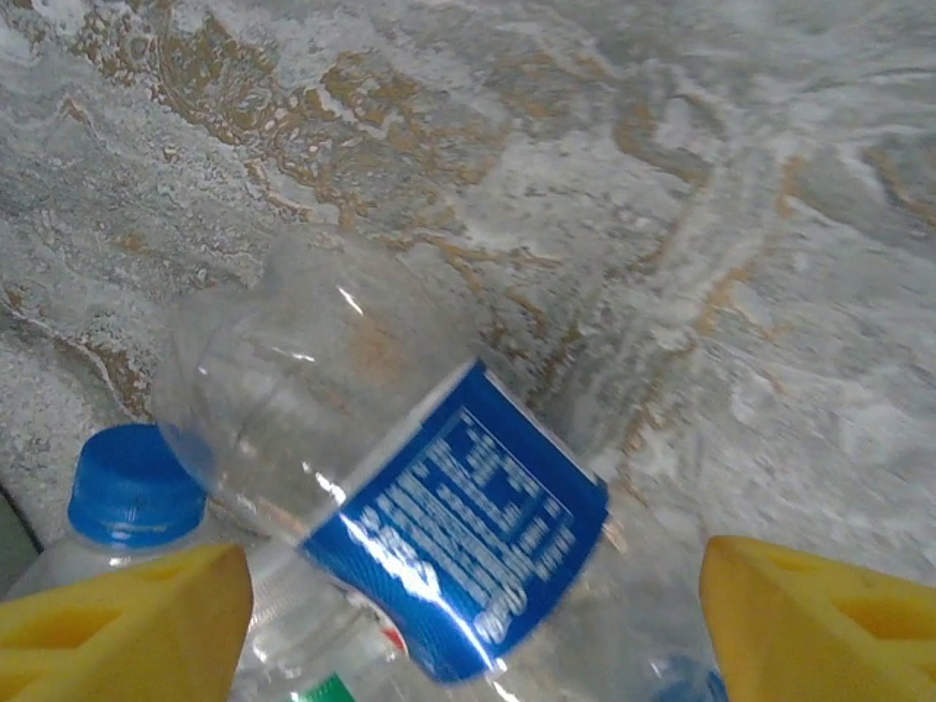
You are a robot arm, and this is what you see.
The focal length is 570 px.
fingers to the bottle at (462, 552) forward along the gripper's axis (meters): 0.007
